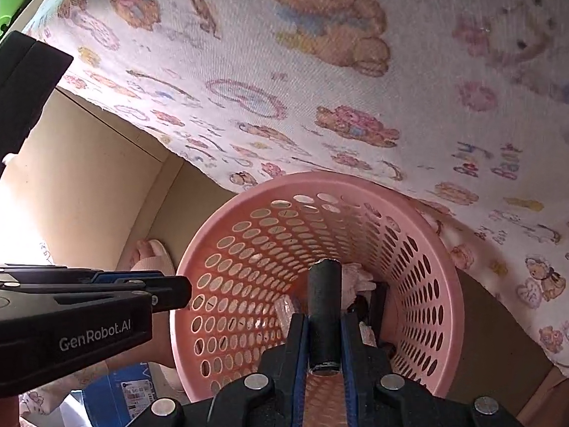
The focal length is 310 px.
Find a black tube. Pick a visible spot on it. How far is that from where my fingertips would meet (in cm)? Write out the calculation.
Where the fingertips would meet: pixel (326, 327), depth ≈ 12.9 cm
Black tube: pixel (325, 307), depth ≈ 12.1 cm
Ahead = object depth - fingertip depth = 12.1 - 12.9 = -0.8 cm
Right of the fingertips ≈ -0.1 cm
Down from the fingertips ≈ -1.1 cm
Total distance = sqrt(ahead^2 + right^2 + down^2) = sqrt((-0.8)^2 + (-0.1)^2 + (-1.1)^2) = 1.4 cm
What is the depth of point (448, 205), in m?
0.187
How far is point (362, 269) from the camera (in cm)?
43.4
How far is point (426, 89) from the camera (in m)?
0.061
